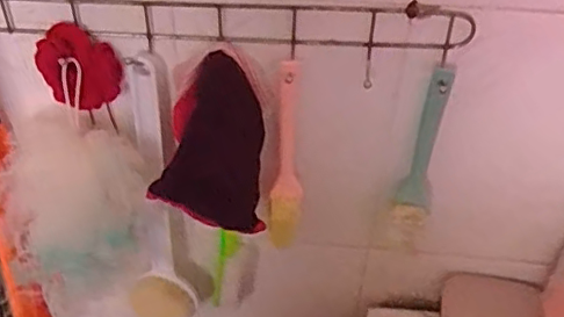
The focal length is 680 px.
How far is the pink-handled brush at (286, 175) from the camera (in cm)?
63.6
